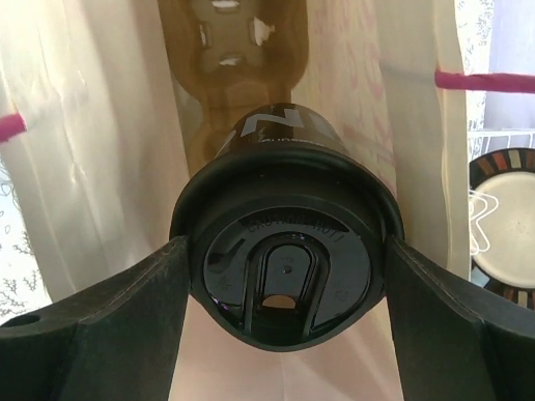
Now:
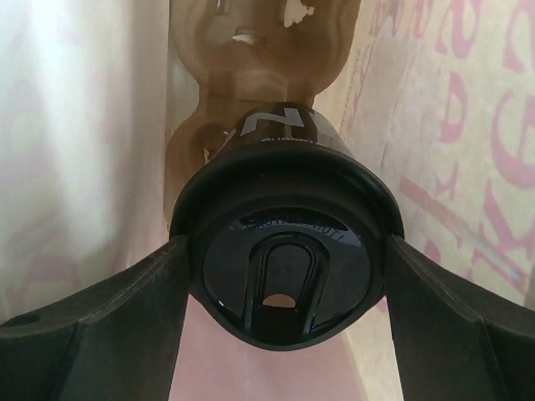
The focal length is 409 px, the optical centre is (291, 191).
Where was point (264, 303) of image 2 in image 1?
moved
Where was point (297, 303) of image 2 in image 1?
moved
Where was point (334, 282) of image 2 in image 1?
moved
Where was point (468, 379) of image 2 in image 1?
on the gripper
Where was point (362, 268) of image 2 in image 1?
moved
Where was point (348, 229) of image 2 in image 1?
moved
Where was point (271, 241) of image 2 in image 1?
moved
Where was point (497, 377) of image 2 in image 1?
on the gripper
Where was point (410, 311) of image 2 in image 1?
on the gripper
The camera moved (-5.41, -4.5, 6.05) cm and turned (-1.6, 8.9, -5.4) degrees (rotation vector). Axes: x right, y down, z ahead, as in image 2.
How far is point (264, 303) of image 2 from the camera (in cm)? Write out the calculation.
Match in image 1: it moved, so can't triangulate
Depth ≈ 15.2 cm
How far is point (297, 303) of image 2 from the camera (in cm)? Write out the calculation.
Match in image 1: it moved, so can't triangulate
Depth ≈ 15.2 cm
